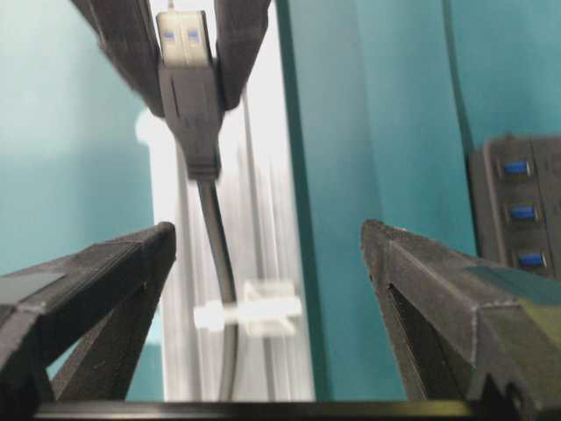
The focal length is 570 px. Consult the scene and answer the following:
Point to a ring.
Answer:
[250,311]

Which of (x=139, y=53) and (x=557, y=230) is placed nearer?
(x=139, y=53)

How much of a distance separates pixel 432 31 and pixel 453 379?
0.22m

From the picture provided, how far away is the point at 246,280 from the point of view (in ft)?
0.82

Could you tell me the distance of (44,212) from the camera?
258mm

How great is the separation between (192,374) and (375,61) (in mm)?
171

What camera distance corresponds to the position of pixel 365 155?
27.3 cm

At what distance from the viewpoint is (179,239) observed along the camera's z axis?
250mm

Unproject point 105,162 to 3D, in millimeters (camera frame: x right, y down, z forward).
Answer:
(-79, -26, 264)

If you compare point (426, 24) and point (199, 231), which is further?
point (426, 24)

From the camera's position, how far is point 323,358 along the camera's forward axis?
25.5 centimetres

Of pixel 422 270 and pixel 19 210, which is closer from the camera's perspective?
pixel 422 270

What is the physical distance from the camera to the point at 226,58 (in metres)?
0.15

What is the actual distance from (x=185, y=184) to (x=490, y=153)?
139 mm

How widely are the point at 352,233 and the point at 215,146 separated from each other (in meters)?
0.12

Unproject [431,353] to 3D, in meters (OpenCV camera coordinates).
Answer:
(0.033, 0.029, 0.122)

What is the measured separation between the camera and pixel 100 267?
0.10m

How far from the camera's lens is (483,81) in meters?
0.28
